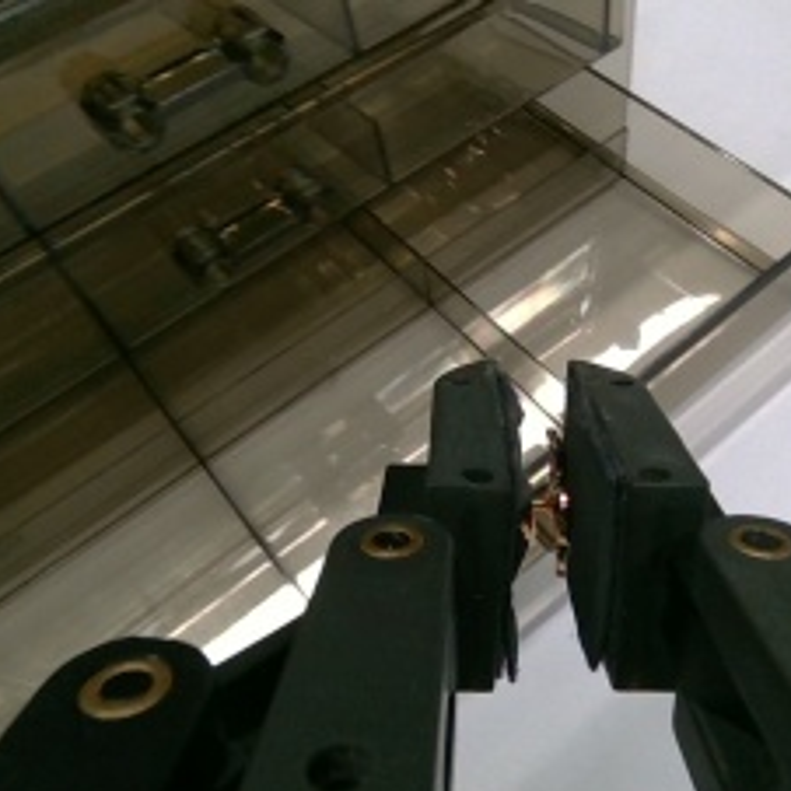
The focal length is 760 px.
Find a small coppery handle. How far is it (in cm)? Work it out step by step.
Location: (215, 246)
Opposite edges: (184, 268), (322, 192)
Size in the image = √((322 - 184)² + (268 - 192)²) = 158 px
Actual size ≈ 3.2 cm
Distance from the camera = focal length × actual size / size in the image = 760 × 3.2 / 158 = 15.4 cm
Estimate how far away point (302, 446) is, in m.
0.190
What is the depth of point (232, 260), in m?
0.155
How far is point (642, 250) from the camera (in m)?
0.215
